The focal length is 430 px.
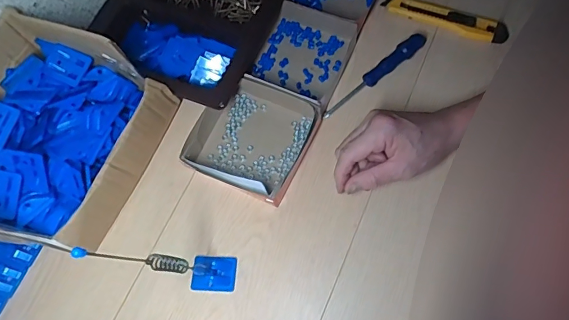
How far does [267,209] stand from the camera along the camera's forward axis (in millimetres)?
470

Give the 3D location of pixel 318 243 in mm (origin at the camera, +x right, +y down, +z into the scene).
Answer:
(37, 89, 452)

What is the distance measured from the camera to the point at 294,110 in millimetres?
511

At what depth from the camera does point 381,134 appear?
40.8 centimetres

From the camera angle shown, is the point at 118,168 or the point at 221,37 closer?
the point at 118,168

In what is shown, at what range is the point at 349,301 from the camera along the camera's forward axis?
427mm

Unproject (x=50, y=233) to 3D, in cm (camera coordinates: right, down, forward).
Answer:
(-22.7, 7.2, 43.4)

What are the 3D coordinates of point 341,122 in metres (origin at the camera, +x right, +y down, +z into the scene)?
(0.067, -0.044, 0.492)

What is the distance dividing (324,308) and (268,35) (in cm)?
34.4

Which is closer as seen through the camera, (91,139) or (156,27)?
(91,139)

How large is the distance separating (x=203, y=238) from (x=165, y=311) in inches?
3.21

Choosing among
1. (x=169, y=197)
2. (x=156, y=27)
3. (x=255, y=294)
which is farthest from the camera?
(x=156, y=27)

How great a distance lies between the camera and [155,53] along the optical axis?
0.518 meters

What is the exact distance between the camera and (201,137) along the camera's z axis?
493 millimetres

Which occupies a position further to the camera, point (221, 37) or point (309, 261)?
point (221, 37)

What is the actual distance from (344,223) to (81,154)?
0.279 metres

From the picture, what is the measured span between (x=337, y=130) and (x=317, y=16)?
148 millimetres

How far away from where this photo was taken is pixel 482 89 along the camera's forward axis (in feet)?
1.628

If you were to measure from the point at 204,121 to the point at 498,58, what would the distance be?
0.365 metres

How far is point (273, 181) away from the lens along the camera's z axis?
0.481 meters

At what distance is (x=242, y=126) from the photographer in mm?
512

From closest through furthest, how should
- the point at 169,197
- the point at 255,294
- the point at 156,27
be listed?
the point at 255,294, the point at 169,197, the point at 156,27

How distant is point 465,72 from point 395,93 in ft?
0.312
